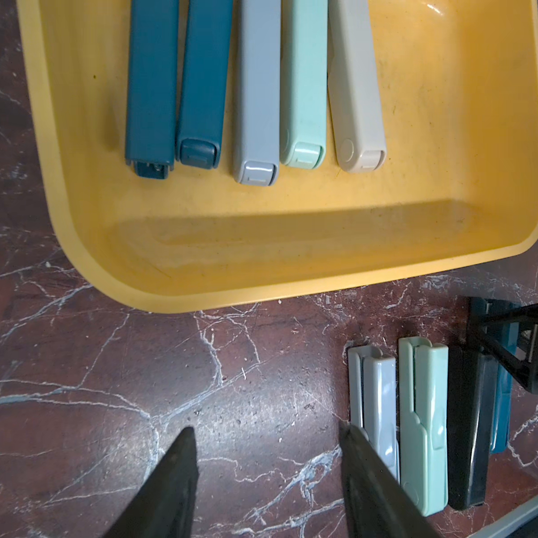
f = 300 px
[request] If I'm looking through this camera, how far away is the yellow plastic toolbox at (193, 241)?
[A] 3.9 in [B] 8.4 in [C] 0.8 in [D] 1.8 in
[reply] B
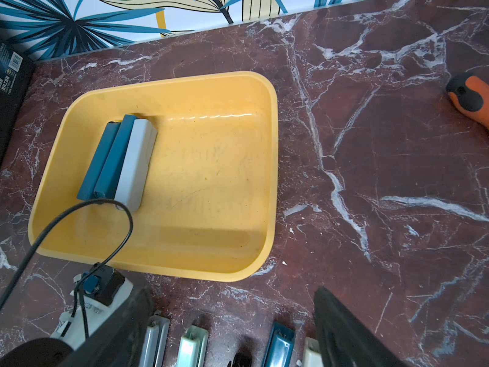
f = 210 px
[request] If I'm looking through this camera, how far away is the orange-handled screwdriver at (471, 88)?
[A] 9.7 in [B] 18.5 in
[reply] A
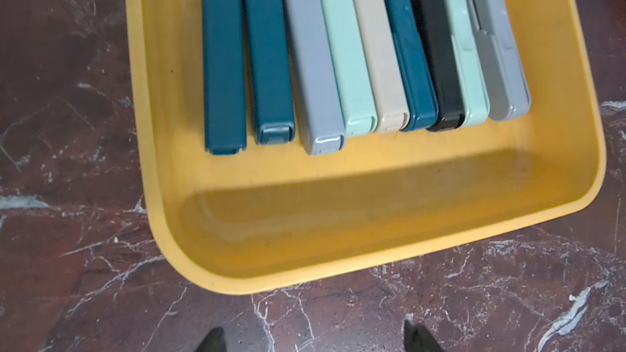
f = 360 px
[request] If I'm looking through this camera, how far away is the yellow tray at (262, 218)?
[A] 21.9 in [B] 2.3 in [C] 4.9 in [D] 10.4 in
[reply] D
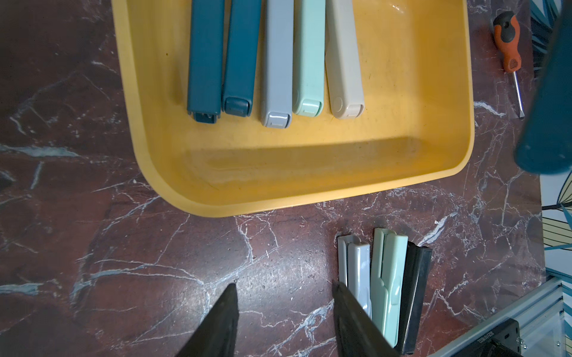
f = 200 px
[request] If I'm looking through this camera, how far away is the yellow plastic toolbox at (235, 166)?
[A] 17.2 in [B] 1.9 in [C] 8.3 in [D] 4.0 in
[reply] C
